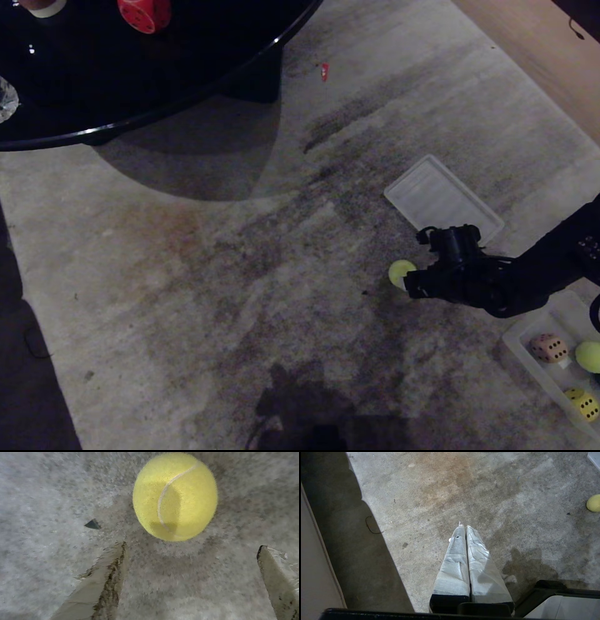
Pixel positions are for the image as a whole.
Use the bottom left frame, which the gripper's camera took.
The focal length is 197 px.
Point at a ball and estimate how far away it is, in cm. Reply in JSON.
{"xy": [175, 497], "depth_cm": 13.2}
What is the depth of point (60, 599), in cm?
26.4
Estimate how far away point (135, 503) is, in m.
0.151
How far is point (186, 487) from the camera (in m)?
0.130
